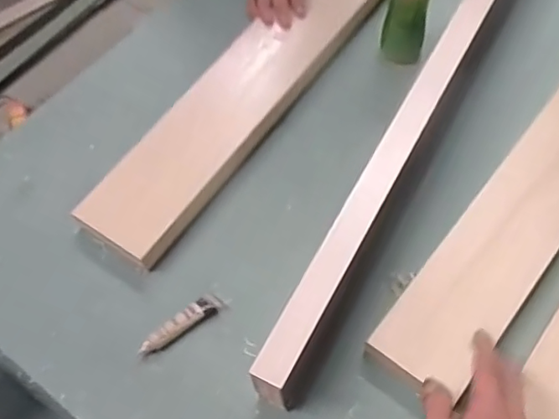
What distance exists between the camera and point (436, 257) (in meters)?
0.65

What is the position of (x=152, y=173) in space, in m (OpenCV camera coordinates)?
(-0.152, -0.041, 0.716)

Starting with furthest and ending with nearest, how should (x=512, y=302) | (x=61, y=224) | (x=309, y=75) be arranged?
(x=309, y=75)
(x=61, y=224)
(x=512, y=302)

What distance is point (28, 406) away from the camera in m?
0.72

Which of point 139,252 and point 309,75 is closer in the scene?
point 139,252

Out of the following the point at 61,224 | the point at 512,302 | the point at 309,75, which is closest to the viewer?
the point at 512,302

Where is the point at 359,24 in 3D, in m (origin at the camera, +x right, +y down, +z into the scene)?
(0.117, -0.265, 0.866)

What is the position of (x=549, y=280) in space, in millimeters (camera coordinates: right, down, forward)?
(310, 81, 649)

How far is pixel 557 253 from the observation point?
66.5 cm

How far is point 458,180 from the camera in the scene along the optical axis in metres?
0.75

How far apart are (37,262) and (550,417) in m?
0.60

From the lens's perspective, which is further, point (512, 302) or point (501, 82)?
point (501, 82)

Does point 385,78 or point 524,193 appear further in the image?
point 385,78

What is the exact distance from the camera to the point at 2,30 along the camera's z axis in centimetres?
202.6

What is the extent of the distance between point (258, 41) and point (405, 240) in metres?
0.34

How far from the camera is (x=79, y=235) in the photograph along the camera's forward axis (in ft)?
2.34

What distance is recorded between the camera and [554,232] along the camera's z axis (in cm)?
64.8

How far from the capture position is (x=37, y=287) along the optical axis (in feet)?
2.27

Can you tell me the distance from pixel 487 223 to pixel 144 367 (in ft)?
1.38

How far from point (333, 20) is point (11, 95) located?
4.902ft

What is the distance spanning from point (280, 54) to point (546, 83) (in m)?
0.38

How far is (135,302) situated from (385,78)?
1.481ft

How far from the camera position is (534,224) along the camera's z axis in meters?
0.65
